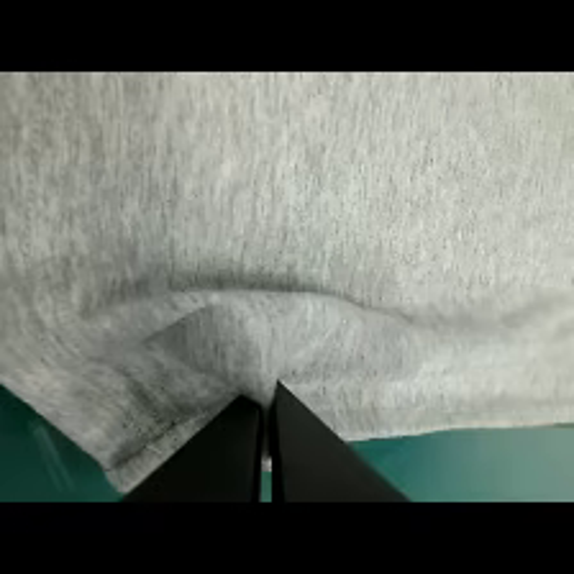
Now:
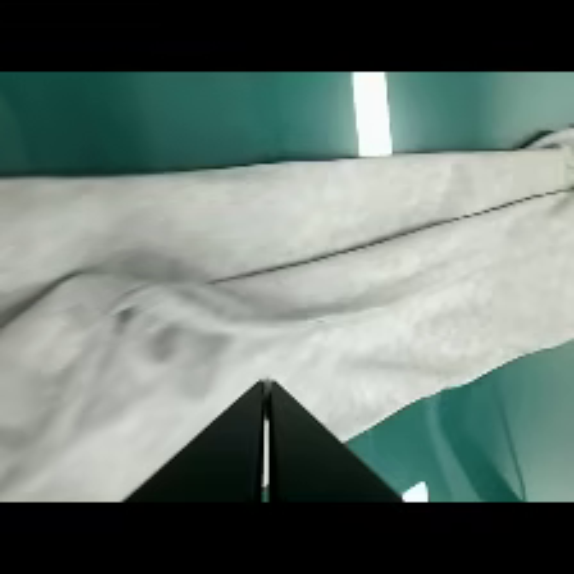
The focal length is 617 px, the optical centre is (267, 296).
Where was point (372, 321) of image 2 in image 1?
out of view
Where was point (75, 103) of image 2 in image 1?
out of view
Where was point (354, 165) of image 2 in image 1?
out of view
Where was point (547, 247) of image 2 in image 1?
out of view
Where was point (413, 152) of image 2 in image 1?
out of view
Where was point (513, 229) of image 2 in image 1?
out of view
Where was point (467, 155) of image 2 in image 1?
out of view
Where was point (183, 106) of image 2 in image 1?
out of view
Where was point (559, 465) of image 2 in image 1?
out of view
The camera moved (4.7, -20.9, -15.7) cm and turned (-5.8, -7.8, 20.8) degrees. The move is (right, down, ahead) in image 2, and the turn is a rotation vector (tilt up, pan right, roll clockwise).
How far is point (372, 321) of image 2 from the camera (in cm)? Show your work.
In image 1: out of view, so can't triangulate
Depth by eye ≈ 34.9 cm
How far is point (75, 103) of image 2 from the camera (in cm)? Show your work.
In image 1: out of view, so can't triangulate
Depth by eye ≈ 25.3 cm
